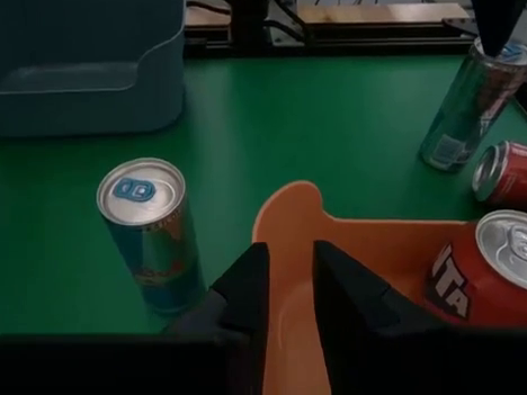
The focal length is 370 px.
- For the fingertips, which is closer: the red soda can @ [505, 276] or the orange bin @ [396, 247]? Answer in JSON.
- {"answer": "red soda can"}
